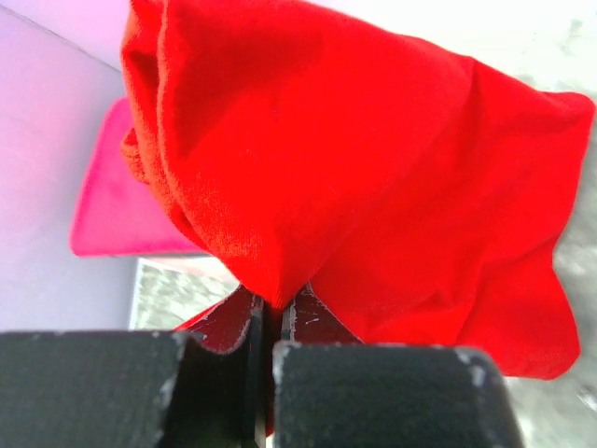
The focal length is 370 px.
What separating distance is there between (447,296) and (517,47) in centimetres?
24.2

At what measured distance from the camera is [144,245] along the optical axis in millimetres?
341

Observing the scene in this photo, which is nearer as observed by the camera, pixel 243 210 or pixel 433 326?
pixel 243 210

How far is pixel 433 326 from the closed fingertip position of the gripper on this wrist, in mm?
93

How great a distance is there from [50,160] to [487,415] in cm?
53.8

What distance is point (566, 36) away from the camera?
284 mm

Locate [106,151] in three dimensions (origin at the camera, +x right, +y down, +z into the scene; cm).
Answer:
(-22.6, -8.9, 43.1)

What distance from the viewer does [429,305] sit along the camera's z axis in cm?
18.4

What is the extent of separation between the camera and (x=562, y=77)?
0.925 feet

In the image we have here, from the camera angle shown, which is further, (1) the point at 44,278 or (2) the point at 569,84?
(1) the point at 44,278

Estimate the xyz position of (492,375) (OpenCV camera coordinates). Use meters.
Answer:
(0.017, 0.013, 0.031)

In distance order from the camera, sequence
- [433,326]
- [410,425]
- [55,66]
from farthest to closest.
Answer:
[55,66] > [433,326] > [410,425]

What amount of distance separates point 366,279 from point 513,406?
0.691 feet

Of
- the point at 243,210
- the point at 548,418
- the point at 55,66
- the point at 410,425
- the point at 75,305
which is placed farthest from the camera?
the point at 75,305

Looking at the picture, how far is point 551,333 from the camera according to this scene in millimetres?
235

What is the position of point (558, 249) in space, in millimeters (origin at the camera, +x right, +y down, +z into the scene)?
(196, 17, 270)

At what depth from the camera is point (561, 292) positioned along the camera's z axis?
0.811 feet

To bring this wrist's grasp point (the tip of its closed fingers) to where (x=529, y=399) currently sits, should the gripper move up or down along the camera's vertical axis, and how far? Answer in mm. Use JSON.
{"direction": "down", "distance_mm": 112}

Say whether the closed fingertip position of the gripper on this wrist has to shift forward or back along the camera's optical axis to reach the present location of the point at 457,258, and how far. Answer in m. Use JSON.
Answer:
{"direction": "forward", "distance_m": 0.043}

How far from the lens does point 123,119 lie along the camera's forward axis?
1.408 ft

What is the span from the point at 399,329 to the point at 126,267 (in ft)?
1.56

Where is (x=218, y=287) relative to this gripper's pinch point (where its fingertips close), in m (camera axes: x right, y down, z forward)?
(-0.087, 0.055, 0.285)

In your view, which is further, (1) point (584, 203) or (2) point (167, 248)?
(2) point (167, 248)

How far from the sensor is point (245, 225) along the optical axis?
0.09 metres

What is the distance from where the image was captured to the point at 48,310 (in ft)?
1.50

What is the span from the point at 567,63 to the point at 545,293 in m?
0.18
